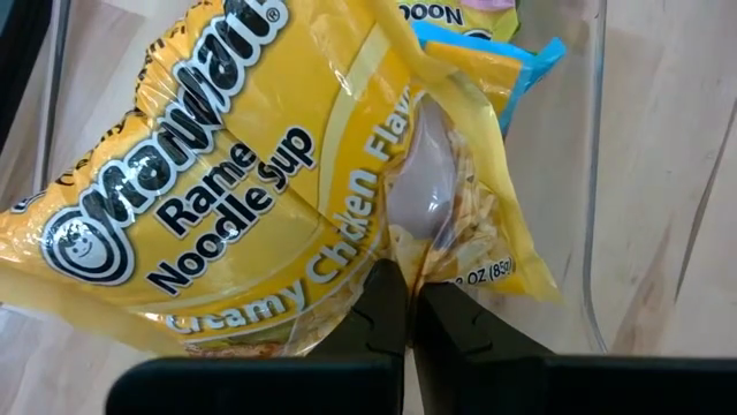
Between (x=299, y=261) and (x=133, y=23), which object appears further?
(x=133, y=23)

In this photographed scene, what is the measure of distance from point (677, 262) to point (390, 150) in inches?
7.06

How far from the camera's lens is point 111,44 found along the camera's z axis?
0.642 feet

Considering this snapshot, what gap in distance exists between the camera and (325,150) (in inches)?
3.59

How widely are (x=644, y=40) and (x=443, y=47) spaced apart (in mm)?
137

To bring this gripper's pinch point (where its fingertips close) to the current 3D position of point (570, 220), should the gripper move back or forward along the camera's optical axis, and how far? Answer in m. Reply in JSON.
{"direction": "forward", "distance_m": 0.077}

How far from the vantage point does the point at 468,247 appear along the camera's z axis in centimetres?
9.3

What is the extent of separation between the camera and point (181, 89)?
0.09 metres

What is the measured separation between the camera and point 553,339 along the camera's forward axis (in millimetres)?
184

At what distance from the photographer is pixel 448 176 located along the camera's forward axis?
0.303 ft

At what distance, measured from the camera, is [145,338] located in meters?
0.10

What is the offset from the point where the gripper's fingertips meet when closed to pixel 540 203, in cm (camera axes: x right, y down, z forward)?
(7.5, -2.3, 7.7)

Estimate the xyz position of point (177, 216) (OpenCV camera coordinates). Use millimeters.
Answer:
(-48, 1, 92)

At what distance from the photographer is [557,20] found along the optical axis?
0.19m

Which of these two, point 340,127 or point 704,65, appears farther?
point 704,65

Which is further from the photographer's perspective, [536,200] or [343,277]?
[536,200]

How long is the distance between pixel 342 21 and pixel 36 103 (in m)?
0.20

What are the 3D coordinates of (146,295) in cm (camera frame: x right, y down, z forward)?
(-6.0, 2.2, 9.8)

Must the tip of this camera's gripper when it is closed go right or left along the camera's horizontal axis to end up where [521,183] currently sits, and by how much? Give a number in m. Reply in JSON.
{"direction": "right", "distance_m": 0.065}

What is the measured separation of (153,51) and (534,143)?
167 millimetres

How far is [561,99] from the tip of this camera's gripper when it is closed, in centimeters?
13.9

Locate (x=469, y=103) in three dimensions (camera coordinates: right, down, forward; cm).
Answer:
(2.5, -2.8, 9.5)

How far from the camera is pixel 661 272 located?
18.4 centimetres

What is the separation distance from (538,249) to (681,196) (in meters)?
0.08

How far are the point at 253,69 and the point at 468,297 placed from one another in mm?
71
